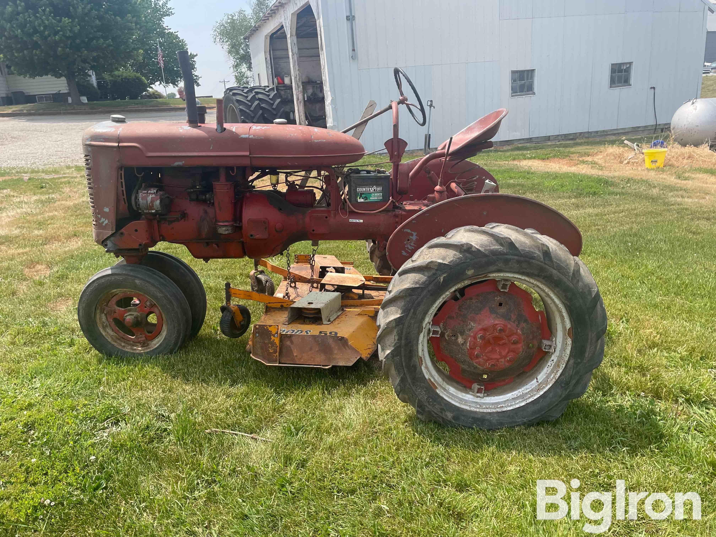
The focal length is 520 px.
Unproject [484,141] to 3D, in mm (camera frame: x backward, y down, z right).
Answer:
(-3381, -835, 829)

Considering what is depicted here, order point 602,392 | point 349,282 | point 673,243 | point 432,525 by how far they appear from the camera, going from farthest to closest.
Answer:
1. point 673,243
2. point 349,282
3. point 602,392
4. point 432,525

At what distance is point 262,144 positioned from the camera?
3031 millimetres

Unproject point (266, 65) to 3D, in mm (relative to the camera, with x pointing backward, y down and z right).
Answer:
(-17406, -6873, -3081)

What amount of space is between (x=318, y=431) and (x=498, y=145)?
1381cm

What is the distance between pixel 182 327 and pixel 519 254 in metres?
2.15

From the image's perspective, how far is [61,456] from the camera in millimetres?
2438

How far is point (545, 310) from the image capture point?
2715mm

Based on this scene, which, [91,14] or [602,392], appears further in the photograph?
[91,14]

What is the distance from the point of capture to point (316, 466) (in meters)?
2.39

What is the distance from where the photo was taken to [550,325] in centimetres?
268

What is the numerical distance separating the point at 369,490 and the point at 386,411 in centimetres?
59

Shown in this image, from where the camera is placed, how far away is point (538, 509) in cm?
211

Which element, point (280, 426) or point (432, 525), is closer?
point (432, 525)

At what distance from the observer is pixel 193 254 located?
3506 millimetres

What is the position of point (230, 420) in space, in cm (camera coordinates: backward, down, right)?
(-274, 81, -68)

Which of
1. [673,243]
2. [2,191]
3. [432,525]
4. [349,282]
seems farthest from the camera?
[2,191]

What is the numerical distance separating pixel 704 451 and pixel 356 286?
7.12 feet

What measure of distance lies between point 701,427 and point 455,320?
4.36ft

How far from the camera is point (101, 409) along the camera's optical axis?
2.81 meters

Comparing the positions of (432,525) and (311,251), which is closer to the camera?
(432,525)

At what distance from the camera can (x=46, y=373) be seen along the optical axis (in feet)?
10.6

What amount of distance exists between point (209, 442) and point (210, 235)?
4.48 ft
